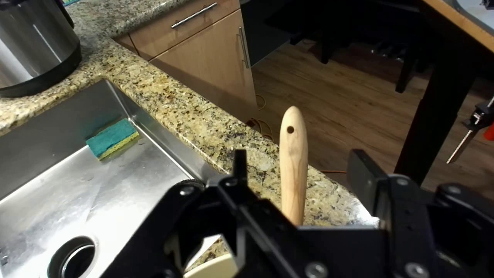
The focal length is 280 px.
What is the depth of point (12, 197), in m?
0.65
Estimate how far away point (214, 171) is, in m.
0.45
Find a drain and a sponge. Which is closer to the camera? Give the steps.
Drain: pixel (72, 257), depth ≈ 55.1 cm
Sponge: pixel (120, 132), depth ≈ 71.2 cm
Compare the depths: 55.1 < 71.2
Closer: drain
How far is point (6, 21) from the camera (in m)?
0.54
